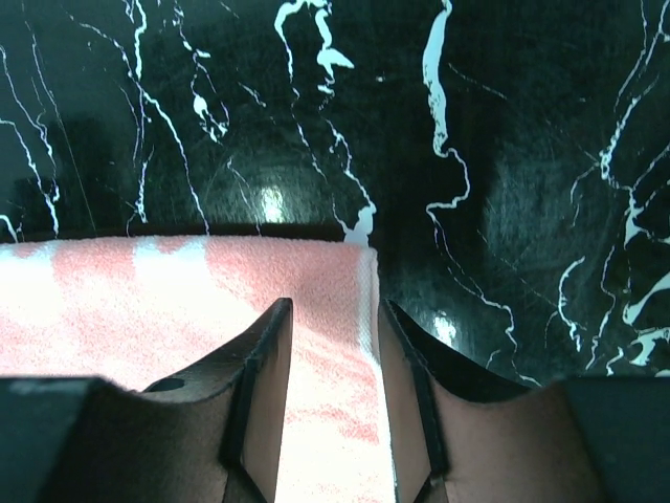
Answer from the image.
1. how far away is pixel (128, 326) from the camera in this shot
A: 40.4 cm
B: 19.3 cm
B
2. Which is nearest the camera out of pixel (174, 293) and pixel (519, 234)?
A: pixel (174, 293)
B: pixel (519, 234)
B
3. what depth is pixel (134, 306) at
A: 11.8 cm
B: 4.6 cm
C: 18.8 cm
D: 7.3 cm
C
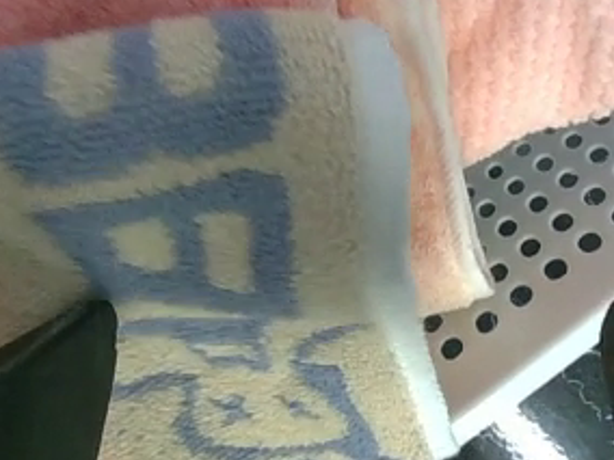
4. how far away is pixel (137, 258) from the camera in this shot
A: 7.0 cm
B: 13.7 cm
B
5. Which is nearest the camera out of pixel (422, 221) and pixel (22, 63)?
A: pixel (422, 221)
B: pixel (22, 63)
B
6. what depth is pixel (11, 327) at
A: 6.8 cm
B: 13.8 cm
B
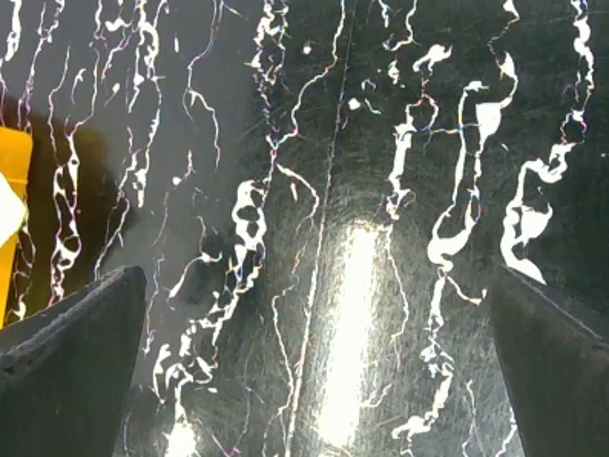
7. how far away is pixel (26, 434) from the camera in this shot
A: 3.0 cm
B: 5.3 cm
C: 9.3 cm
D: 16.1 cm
C
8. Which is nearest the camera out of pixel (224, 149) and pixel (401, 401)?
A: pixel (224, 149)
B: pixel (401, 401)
B
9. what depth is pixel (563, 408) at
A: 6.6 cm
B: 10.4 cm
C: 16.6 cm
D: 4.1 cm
B
